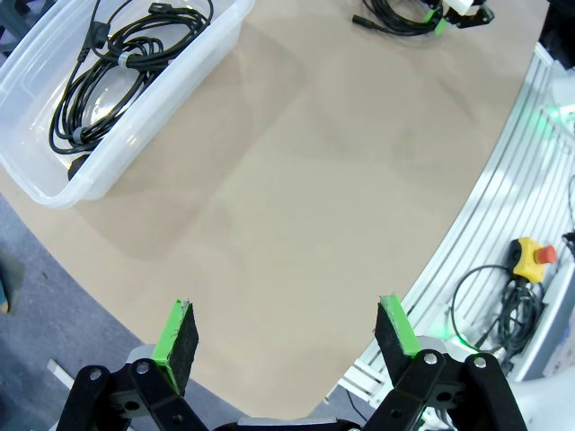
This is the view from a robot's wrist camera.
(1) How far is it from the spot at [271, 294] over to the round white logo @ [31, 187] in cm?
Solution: No round white logo in view.
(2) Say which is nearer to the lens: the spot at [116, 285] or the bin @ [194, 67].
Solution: The bin @ [194, 67].
